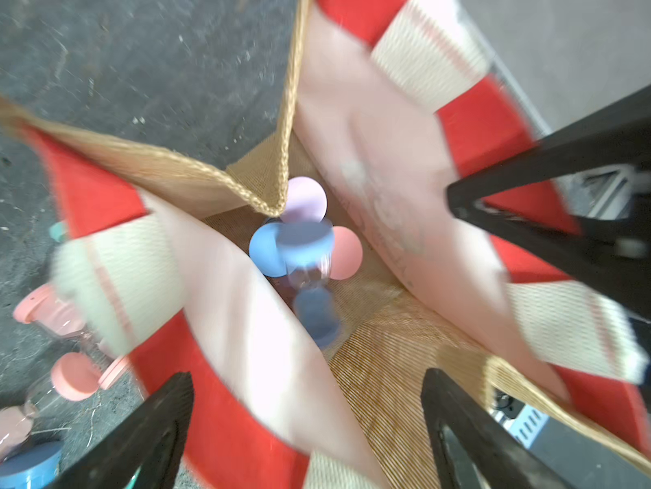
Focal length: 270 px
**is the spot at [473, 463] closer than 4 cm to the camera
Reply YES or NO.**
NO

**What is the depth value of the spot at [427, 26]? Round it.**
Roughly 10 cm

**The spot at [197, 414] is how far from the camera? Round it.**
Roughly 11 cm

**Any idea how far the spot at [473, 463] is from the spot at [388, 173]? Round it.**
Roughly 14 cm

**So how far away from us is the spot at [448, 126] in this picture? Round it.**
Roughly 12 cm

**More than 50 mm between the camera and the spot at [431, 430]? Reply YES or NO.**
YES

